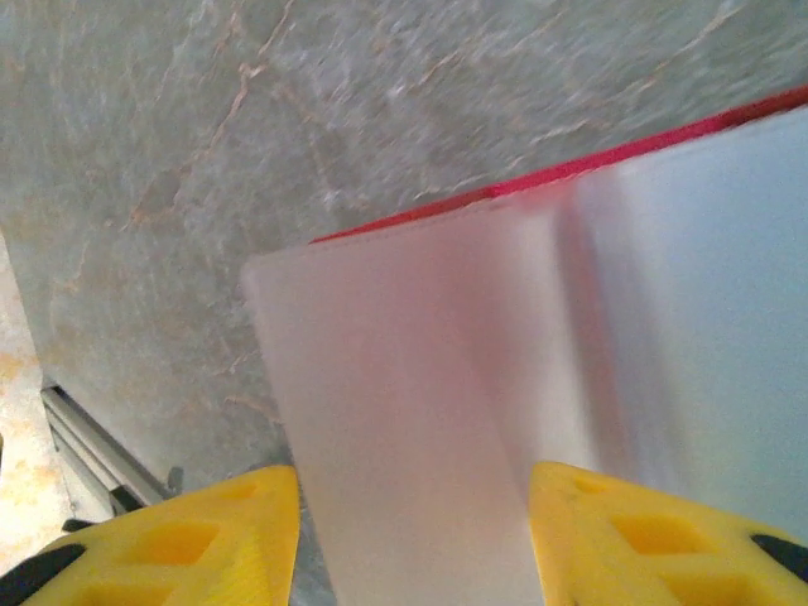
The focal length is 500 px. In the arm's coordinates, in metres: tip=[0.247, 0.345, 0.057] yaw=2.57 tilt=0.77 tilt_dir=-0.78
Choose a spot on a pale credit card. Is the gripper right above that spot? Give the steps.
Pale credit card: at (393, 418)
Spot straight below the gripper: (507, 416)
Error right in the image ≈ -0.039 m
Error up in the image ≈ -0.017 m
Image right, in the arm's axes = (cos(yaw), sin(yaw)) = (cos(2.57), sin(2.57)) = (-0.841, 0.541)
Image up, in the arm's axes = (-sin(yaw), cos(yaw)) = (-0.541, -0.841)
Move = error right * image right + error up * image up = -0.039 * (-0.841, 0.541) + (-0.017) * (-0.541, -0.841) = (0.042, -0.007) m
Target = tip + move = (0.247, 0.345) + (0.042, -0.007) = (0.289, 0.338) m
Length of the move = sqrt(0.042^2 + (-0.007)^2) = 0.043 m
Lined up (within 0.02 m)? 0.043 >= 0.02, so no
